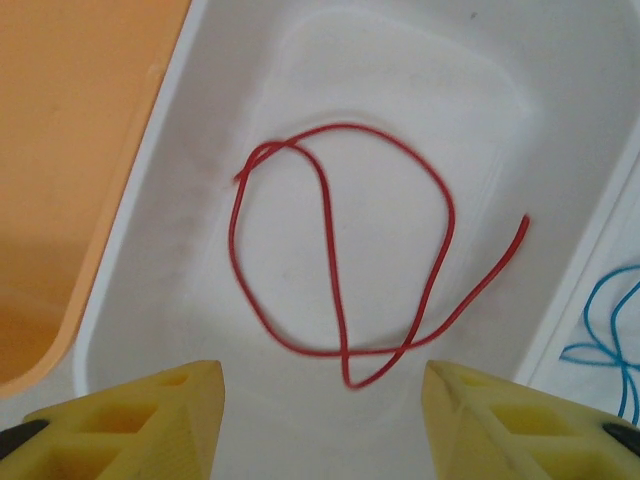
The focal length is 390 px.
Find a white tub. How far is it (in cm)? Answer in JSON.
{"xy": [516, 92], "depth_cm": 18.8}
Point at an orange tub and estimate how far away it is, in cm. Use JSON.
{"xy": [83, 64], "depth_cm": 20.3}
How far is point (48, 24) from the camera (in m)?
0.202
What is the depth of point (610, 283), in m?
0.198
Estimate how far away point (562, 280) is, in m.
0.138
